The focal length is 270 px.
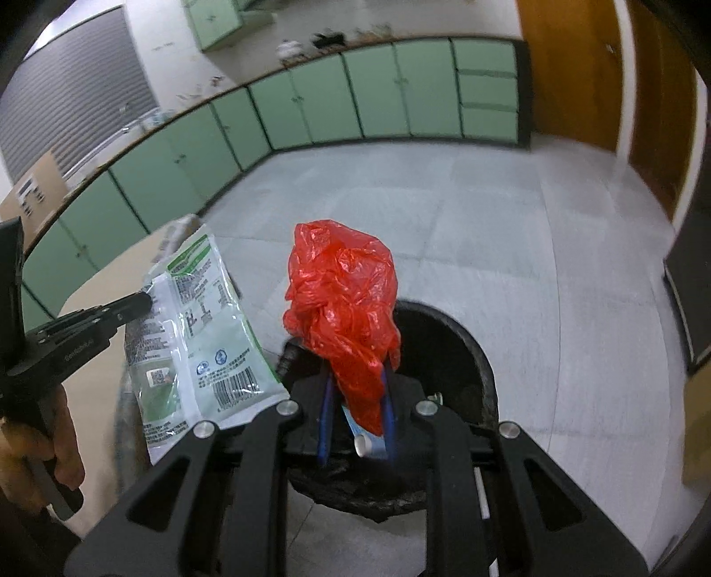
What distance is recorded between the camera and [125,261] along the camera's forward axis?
396mm

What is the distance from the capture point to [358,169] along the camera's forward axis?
1.528 meters

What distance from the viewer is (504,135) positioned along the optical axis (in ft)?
4.399

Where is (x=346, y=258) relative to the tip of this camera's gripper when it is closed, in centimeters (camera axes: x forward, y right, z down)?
(0.8, -0.7, -5.3)

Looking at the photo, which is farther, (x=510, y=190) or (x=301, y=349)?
(x=510, y=190)

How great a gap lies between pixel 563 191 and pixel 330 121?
1.656m

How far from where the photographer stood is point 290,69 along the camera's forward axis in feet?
4.889

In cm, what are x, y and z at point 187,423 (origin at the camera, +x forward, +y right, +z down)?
(13.3, -10.9, 8.5)

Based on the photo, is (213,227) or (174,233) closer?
(174,233)

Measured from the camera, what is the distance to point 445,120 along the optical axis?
1.458 metres

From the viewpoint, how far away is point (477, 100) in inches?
49.02

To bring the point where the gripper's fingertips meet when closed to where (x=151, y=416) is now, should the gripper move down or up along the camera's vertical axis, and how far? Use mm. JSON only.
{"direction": "down", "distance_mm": 49}

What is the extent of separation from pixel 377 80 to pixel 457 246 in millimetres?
1328

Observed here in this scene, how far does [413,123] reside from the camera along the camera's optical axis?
61.55 inches

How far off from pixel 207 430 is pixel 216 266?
16.0 cm

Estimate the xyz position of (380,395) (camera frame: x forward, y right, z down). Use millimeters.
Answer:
(97, 8, 39)

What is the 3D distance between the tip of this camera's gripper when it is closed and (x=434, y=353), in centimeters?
34.2

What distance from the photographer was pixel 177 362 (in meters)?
0.159

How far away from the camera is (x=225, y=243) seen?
4.415 ft

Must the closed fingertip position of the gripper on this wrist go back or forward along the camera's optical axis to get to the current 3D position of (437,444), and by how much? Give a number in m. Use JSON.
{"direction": "back", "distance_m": 0.070}

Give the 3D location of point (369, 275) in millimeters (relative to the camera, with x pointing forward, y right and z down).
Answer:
(134, 5, -7)

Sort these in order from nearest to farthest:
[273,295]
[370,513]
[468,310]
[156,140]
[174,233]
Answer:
[370,513] < [174,233] < [468,310] < [273,295] < [156,140]

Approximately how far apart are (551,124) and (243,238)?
2.355 meters

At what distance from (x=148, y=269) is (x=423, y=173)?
1.357 m

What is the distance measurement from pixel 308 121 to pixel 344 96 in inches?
15.75

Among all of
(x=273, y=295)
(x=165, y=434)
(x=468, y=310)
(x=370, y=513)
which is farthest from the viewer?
(x=273, y=295)

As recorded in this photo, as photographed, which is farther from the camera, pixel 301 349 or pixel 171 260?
pixel 301 349
